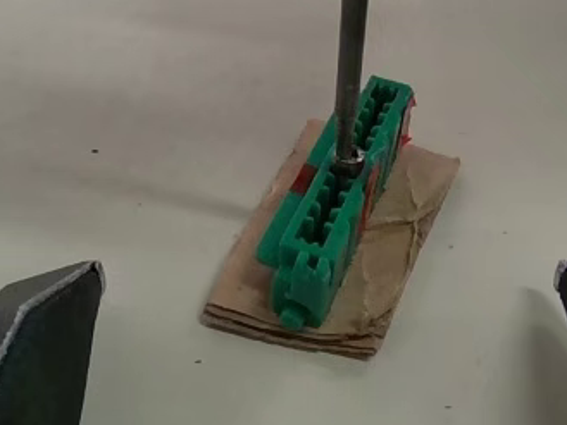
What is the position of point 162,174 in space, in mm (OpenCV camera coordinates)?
(-22, -7, 124)

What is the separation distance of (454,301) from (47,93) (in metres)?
0.090

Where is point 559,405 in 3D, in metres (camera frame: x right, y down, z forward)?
(0.039, 0.028, 0.096)

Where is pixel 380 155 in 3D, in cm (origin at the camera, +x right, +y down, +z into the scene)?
(1.5, -0.9, 11.1)

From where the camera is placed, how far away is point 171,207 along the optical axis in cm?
11.9

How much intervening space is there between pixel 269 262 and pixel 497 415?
3.9 centimetres

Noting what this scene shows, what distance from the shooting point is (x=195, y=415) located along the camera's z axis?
0.302ft

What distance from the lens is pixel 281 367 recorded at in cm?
9.8

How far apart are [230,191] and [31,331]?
55mm

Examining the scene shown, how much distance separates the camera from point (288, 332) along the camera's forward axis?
0.330 feet

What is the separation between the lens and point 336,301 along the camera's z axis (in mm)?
104

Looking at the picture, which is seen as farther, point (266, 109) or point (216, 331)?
point (266, 109)

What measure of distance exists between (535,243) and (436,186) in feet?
0.064

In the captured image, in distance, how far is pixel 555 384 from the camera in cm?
9.8

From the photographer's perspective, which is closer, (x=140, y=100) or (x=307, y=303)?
(x=307, y=303)

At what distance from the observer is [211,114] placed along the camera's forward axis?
5.38 inches

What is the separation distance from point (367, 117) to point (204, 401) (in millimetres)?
55

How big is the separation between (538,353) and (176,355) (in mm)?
54

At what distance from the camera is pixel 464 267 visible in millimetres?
113

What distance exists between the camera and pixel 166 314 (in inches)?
4.08
